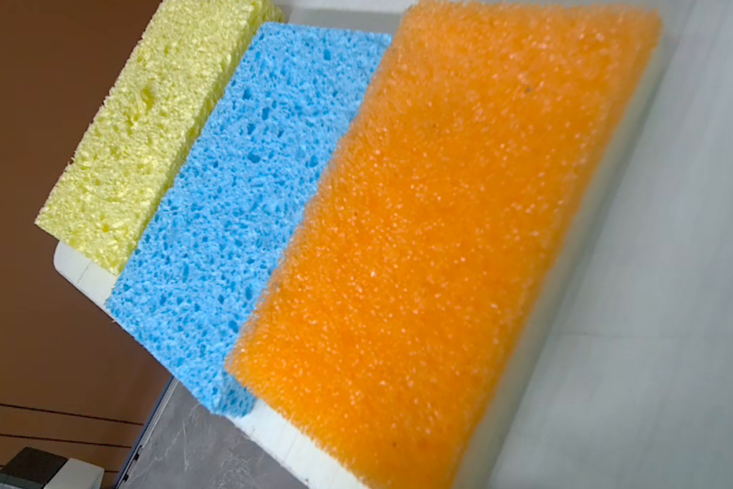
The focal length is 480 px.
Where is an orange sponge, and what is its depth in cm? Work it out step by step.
Position in the image: (375, 348)
Endpoints: (334, 456), (526, 6)
Apparent span = √((526 - 334)² + (456 - 6)²) = 489 px
True span ≈ 11.3 cm
Depth = focal length · true span / apparent span = 480 · 11.3 / 489 = 11.1 cm
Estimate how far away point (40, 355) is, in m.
0.601
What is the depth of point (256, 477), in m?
0.560
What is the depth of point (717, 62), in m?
0.115
